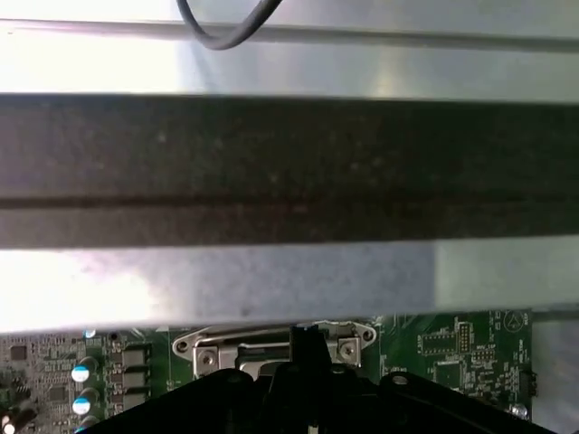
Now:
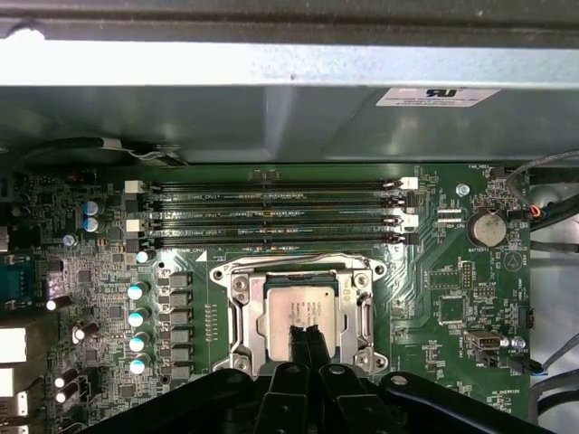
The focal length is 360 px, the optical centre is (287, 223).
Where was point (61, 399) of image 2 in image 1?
out of view
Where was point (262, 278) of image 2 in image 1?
[234, 351]
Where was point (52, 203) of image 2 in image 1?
out of view
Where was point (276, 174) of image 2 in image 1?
hidden
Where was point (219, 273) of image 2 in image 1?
[183, 344]
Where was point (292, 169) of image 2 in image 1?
hidden
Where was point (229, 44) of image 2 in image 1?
[116, 253]
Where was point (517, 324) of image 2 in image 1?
[517, 389]
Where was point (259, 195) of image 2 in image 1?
hidden
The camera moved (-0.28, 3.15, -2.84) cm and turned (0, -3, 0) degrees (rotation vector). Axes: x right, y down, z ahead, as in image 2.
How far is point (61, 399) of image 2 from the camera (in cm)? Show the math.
In image 1: out of view, so can't triangulate
Estimated depth ≈ 19.3 cm
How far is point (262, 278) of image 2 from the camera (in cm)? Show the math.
In image 1: (234, 351)
Lens distortion: small
Corrected for the turn = (234, 351) rotated by (0, 3, 0) degrees = (253, 350)
Shift in y = 350 - 278 = 72 px
Pixels from centre = 350 - 223 = 127 px
Depth = (focal length * move down - pixels from centre * move ahead) / shift = (360 * 3.15 - 127 * (-2.84)) / 72 = (1134 - (-360.68)) / 72 = 1494.68 / 72 = 20.8 cm
